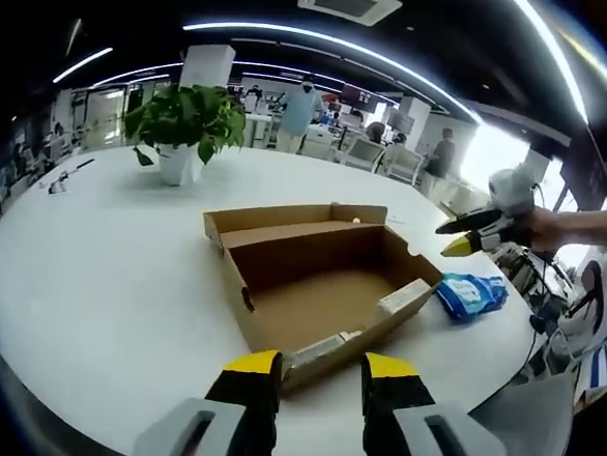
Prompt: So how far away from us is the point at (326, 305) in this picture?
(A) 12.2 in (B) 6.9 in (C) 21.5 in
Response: A

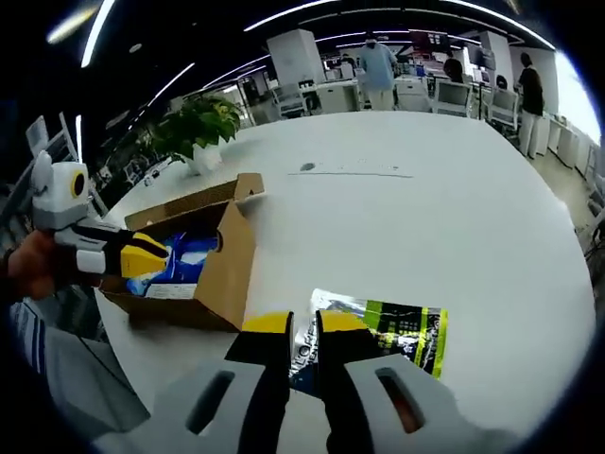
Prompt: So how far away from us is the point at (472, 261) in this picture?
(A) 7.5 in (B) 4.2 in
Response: A

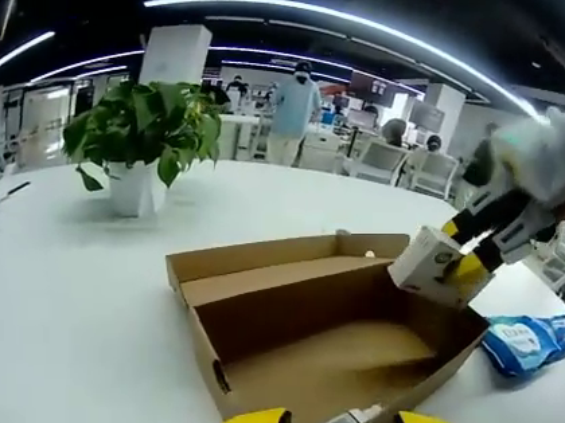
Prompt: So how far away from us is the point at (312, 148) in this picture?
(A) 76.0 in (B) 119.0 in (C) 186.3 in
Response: B

